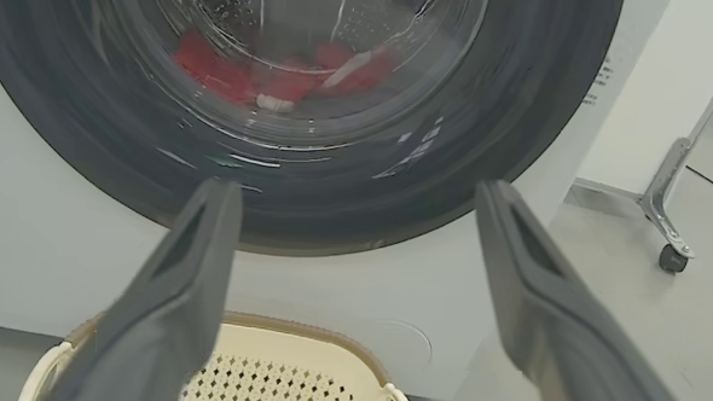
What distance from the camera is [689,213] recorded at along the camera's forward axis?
140.9 cm

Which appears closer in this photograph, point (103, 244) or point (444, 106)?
point (444, 106)

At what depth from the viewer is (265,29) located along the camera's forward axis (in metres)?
0.511

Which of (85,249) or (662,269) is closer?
(85,249)

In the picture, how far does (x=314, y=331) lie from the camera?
56.7 cm

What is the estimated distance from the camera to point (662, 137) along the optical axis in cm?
115.7

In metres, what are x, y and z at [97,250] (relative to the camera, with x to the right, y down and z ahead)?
(-0.235, 0.045, 0.554)

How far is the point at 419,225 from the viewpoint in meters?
0.492

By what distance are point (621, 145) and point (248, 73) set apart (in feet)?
2.981

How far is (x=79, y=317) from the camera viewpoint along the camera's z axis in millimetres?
599

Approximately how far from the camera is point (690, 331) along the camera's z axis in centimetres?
101.5

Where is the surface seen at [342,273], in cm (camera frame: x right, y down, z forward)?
(-1.3, 6.9, 57.9)

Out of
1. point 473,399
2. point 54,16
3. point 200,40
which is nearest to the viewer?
point 54,16

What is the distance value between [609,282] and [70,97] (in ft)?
3.058

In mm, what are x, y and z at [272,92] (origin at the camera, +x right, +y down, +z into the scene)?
(-74, -94, 518)

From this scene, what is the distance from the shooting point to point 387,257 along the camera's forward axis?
56.8 centimetres

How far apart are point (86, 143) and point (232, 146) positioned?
0.358ft

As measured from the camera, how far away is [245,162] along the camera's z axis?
1.561 ft

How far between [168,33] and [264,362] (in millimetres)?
310

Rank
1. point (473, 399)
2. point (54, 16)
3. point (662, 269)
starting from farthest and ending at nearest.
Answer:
point (662, 269) > point (473, 399) > point (54, 16)

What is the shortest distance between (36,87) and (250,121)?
0.535 feet

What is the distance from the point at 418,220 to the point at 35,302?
1.242ft

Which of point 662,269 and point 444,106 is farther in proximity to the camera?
point 662,269
